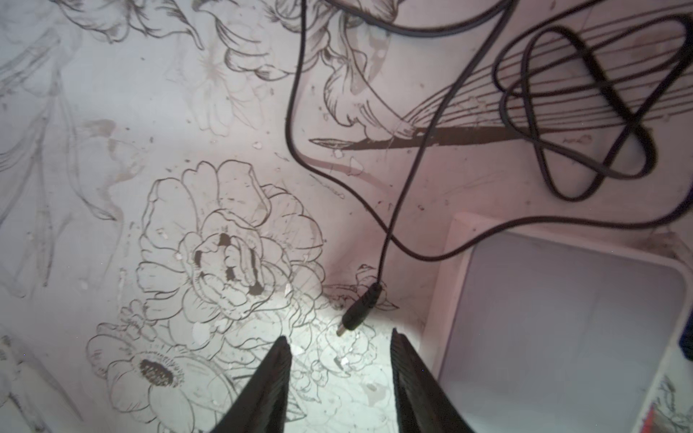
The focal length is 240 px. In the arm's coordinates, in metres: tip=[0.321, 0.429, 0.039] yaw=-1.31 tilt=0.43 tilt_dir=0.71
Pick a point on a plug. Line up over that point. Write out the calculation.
Plug: at (357, 313)
Going straight down, the gripper lands at: (345, 322)
Gap right in the image ≈ 0.006 m
Gap up in the image ≈ 0.006 m
Image right, in the arm's axes = (cos(yaw), sin(yaw)) = (cos(-1.31), sin(-1.31)) = (0.258, -0.966)
Image up, in the arm's axes = (-sin(yaw), cos(yaw)) = (0.966, 0.258)
Move = gap right × image right + gap up × image up = 0.006 × (0.258, -0.966) + 0.006 × (0.966, 0.258) = (0.007, -0.004) m
Goal = tip + move = (0.321, 0.429) + (0.007, -0.004) = (0.328, 0.425) m
Distance to move = √(0.007² + (-0.004)²) = 0.008 m
Lined up before moving (within 0.02 m)? 0.008 < 0.02, so yes
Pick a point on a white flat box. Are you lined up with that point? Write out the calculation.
White flat box: at (562, 318)
Going straight down, the gripper lands at: (345, 322)
Gap right in the image ≈ 0.077 m
Gap up in the image ≈ 0.017 m
Image right, in the arm's axes = (cos(yaw), sin(yaw)) = (cos(-1.31), sin(-1.31)) = (0.258, -0.966)
Image up, in the arm's axes = (-sin(yaw), cos(yaw)) = (0.966, 0.258)
Move = gap right × image right + gap up × image up = 0.077 × (0.258, -0.966) + 0.017 × (0.966, 0.258) = (0.036, -0.070) m
Goal = tip + move = (0.321, 0.429) + (0.036, -0.070) = (0.357, 0.359) m
Distance to move = √(0.036² + (-0.070)²) = 0.079 m
Lined up (within 0.02 m)? 0.079 ≥ 0.02, so no
